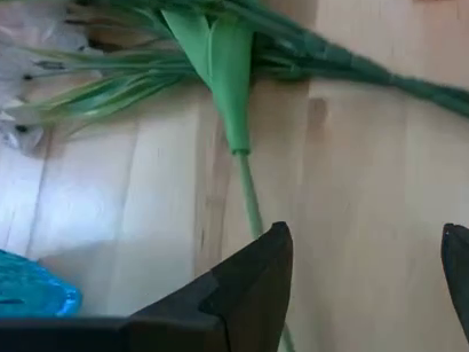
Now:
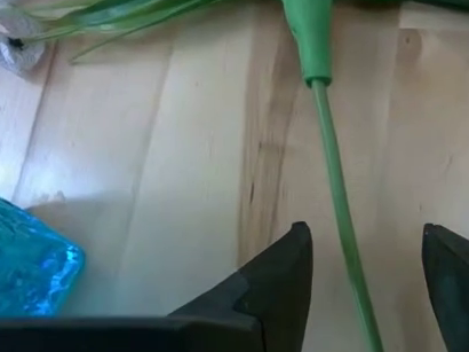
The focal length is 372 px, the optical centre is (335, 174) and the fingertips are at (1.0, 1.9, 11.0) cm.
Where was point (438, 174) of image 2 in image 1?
[342, 214]
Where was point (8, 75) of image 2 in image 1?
[17, 154]
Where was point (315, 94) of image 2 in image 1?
[238, 163]
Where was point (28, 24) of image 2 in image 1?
[30, 113]
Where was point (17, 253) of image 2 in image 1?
[25, 302]
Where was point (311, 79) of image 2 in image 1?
[235, 151]
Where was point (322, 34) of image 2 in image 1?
[240, 115]
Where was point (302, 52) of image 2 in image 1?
[227, 129]
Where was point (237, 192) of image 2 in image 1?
[191, 238]
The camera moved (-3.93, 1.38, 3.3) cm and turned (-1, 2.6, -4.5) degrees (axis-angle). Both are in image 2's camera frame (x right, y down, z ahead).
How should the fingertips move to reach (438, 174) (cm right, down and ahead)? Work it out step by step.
In image 1: (342, 214)
Lens distortion: small
Without the rotation = (342, 214) rotated by (1, -2.6, 4.5) degrees = (322, 207)
Shift in x = 322 - 438 = -116 px
Pixels from centre = 322 - 335 = -13 px
Depth = (focal length × move right - pixels from centre × move ahead) / shift = (372 × (-3.93) - (-13) × 3.3) / (-116) = (-1461.96 - (-42.9)) / (-116) = -1419.06 / (-116) = 12.2 cm
Right of the camera = (x - centre x) × depth / focal length = (438 - 335) × 12.2 / 372 = 3.4 cm
Down from the camera = (y - centre y) × depth / focal length = (174 - 174) × 12.2 / 372 = 0.0 cm
Offset = (right, down, depth) - fingertips = (3.4, 0.0, 12.2) - (1.0, 1.9, 11.0) = (2.4, -1.9, 1.2) cm
Between the fingers? no
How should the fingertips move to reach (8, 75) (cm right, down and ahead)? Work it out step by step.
In image 1: (17, 154)
Lens distortion: small
Without the rotation = (17, 154) rotated by (1, -2.6, 4.5) degrees = (-11, 120)
Shift in y = 120 - 75 = 45 px
Pixels from centre = 120 - 174 = -54 px
Depth = (focal length × move down - pixels from centre × move ahead) / shift = (372 × 1.38 - (-54) × 3.3) / 45 = (513.36 - (-178.2)) / 45 = 691.56 / 45 = 15.4 cm
Right of the camera ≈ -13.7 cm
Down from the camera ≈ -4.2 cm
Offset = (right, down, depth) - fingertips = (-13.7, -4.2, 15.4) - (1.0, 1.9, 11.0) = (-14.7, -6.1, 4.4) cm
Between the fingers? no
